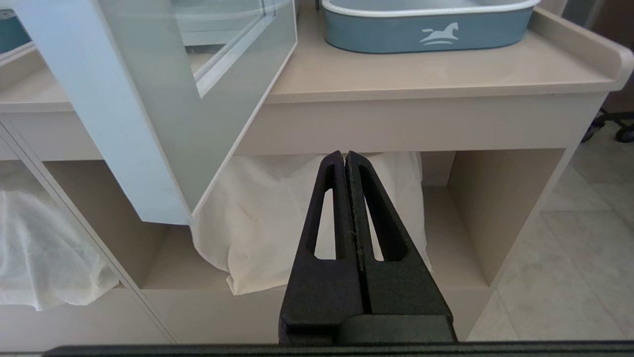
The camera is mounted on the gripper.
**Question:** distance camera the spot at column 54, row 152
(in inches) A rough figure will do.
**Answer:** Its depth is about 19 inches.

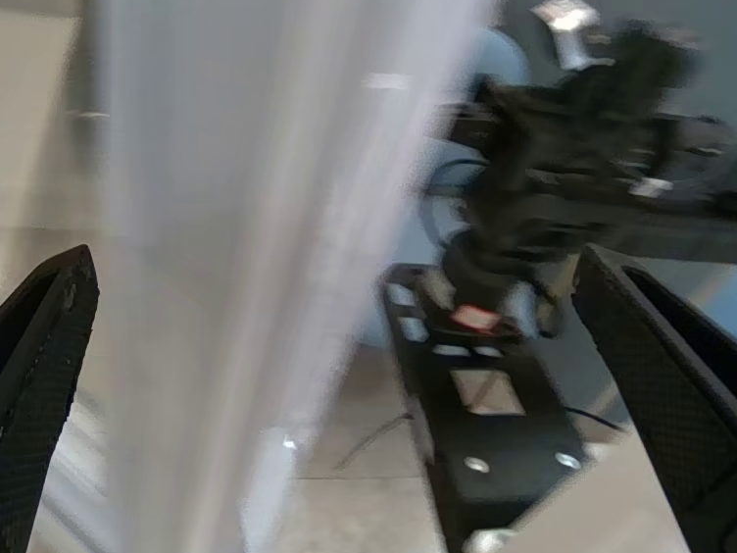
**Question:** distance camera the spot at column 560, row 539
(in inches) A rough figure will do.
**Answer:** Its depth is about 16 inches.

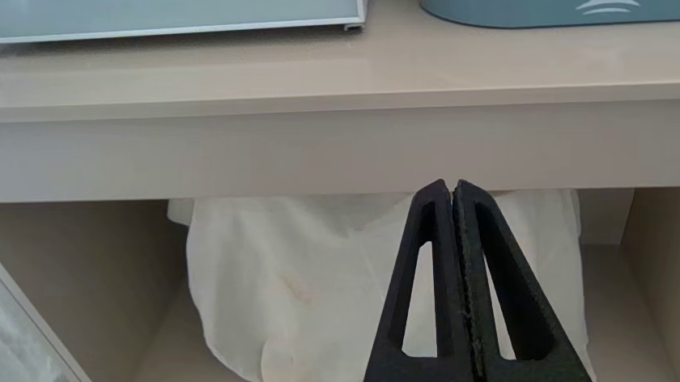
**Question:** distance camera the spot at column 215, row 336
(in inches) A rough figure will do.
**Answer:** Its depth is about 29 inches.

